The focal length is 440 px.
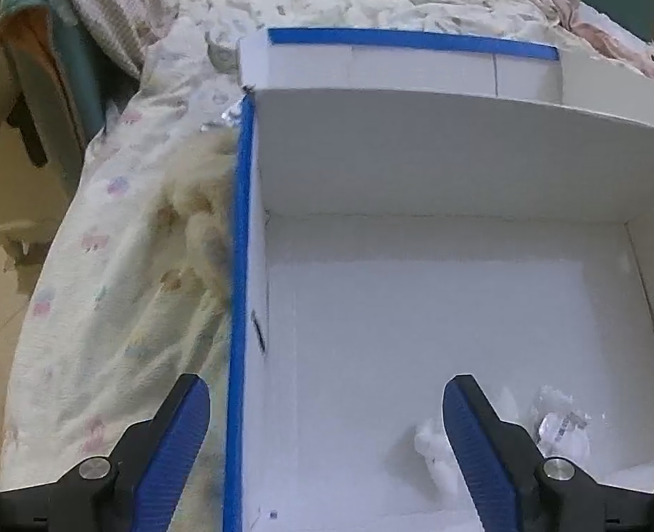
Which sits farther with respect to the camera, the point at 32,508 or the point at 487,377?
the point at 487,377

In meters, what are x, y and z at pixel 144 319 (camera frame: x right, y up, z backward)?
(-0.138, -0.040, -0.312)

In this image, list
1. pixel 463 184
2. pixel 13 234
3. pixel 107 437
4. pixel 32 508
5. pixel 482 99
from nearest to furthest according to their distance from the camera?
1. pixel 32 508
2. pixel 482 99
3. pixel 107 437
4. pixel 463 184
5. pixel 13 234

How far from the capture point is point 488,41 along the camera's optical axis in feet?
1.422

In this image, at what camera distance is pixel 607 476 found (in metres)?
0.246

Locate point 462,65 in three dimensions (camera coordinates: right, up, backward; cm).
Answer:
(15.0, 22.2, -43.6)

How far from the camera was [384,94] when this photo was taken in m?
0.228

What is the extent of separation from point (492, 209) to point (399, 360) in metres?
0.143

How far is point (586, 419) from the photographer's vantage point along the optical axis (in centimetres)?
25.9

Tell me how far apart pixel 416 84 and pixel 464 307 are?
0.259 m

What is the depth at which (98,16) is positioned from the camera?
402 millimetres

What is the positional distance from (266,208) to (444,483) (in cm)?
22.7

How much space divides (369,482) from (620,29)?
1.423 m

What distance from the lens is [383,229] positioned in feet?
1.085

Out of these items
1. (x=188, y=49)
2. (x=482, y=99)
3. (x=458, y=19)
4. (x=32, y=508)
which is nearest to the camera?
(x=32, y=508)

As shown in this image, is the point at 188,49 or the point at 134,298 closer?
the point at 134,298

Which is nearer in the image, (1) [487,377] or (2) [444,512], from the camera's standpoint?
(2) [444,512]

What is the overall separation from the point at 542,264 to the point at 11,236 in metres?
1.089

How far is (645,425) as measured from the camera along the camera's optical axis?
0.266 metres

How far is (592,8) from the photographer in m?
1.130

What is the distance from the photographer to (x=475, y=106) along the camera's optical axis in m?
0.235

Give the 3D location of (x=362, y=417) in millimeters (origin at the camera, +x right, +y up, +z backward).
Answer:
(22, -96, -269)

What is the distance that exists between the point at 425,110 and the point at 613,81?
0.274m
